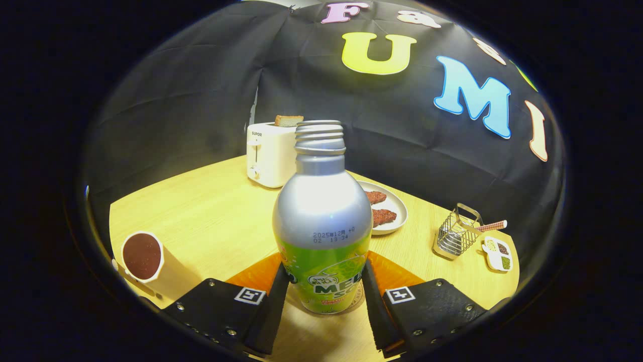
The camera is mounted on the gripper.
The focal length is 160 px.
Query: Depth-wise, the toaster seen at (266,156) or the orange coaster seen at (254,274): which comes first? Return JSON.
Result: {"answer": "orange coaster"}
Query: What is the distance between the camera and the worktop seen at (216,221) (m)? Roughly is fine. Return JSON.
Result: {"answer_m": 0.29}
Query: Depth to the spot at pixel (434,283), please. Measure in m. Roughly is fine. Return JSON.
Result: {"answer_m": 0.07}
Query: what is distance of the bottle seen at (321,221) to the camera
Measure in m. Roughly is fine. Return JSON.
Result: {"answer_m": 0.08}
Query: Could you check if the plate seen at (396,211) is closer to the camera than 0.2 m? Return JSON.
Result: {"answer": false}
